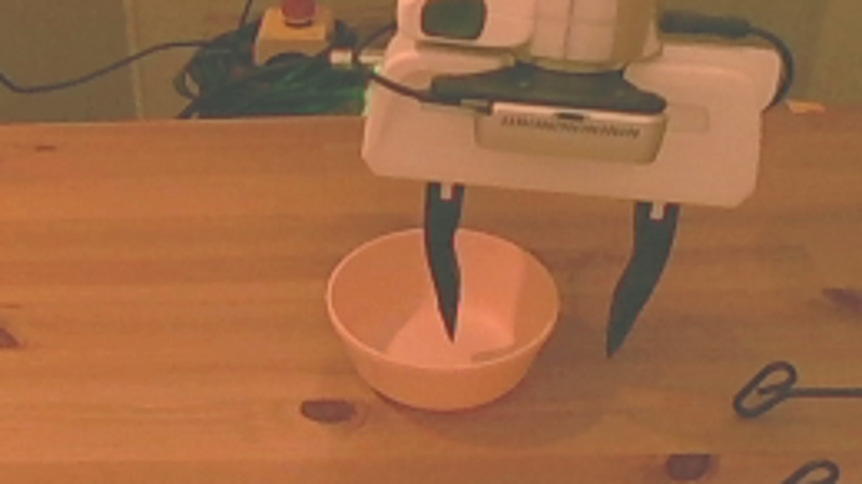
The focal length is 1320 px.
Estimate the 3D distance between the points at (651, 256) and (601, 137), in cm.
7.5
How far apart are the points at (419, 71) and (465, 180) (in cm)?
6.6
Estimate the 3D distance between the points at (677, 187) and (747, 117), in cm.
4.8
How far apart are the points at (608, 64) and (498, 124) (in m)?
0.067
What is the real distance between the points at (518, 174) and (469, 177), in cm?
2.5
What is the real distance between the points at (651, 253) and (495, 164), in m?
0.096
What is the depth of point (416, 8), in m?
0.633
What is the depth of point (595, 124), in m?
0.654
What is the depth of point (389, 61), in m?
0.653
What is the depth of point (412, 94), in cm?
66.5
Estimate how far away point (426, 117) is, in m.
0.669
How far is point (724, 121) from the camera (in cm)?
64.1
